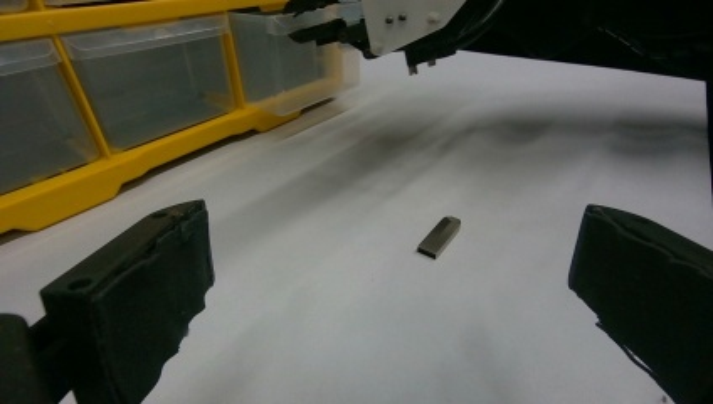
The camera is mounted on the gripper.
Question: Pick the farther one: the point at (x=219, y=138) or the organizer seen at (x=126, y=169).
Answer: It's the point at (x=219, y=138).

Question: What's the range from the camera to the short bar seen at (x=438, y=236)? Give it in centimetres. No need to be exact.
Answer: Around 22cm.

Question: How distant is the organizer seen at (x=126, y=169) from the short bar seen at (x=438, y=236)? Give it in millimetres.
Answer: 227mm or so.

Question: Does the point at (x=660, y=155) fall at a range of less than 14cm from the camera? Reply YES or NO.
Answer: NO.

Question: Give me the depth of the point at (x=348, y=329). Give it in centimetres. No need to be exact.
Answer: 17cm.

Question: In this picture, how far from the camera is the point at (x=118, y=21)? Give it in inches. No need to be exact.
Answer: The depth is 9in.

